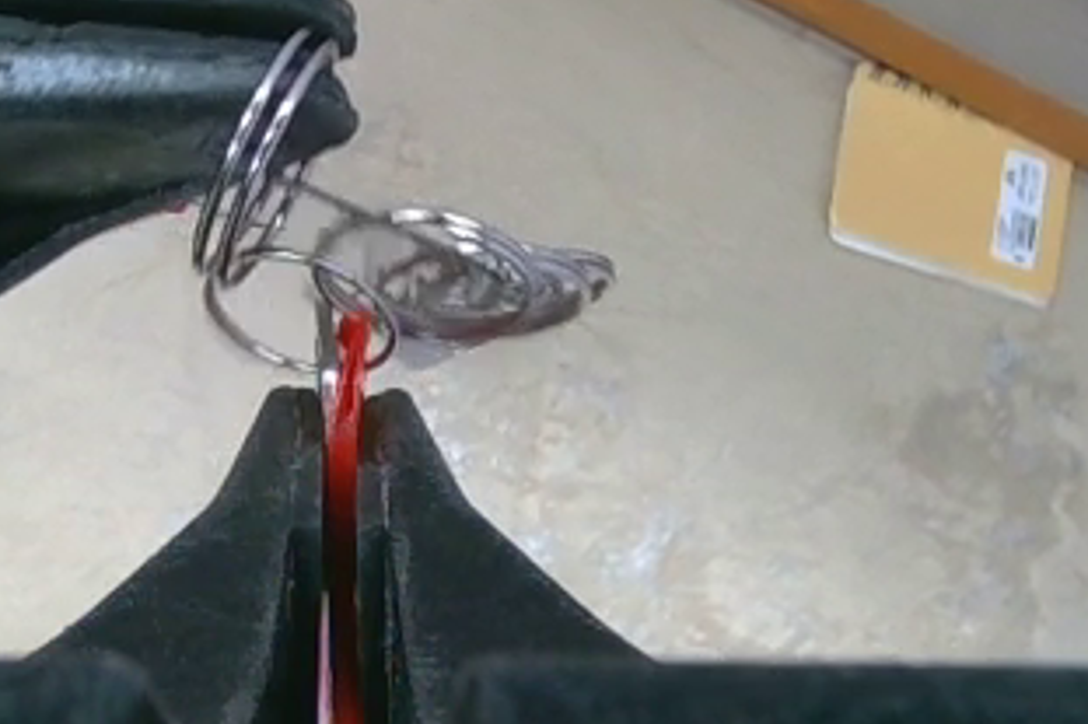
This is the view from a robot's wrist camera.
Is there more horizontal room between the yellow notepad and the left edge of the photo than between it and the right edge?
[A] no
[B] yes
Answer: B
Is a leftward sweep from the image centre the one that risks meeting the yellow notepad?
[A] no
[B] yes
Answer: A
